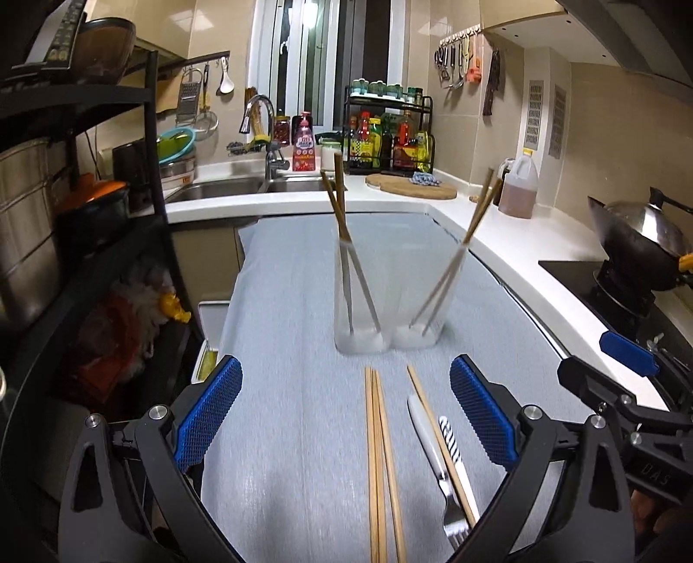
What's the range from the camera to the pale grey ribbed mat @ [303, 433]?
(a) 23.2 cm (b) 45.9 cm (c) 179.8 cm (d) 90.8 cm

a

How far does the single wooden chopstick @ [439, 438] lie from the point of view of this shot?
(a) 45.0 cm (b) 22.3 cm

b

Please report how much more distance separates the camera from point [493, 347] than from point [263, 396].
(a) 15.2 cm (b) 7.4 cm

b

